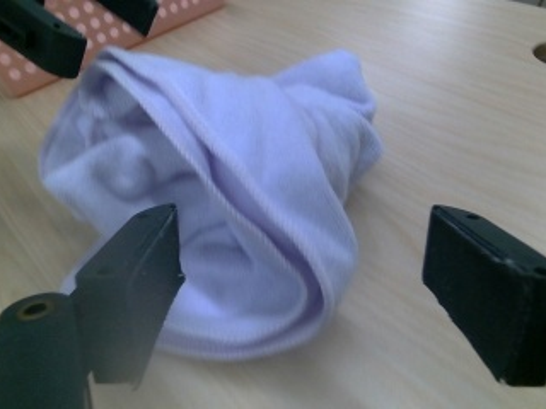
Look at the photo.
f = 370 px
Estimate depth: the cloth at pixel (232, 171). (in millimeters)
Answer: 127
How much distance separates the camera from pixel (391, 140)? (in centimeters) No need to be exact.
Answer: 27
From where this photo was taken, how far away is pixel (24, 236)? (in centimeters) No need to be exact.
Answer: 24
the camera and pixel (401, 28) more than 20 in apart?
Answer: No.
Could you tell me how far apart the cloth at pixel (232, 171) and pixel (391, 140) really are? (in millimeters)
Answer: 180
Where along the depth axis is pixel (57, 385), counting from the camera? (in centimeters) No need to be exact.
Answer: 5
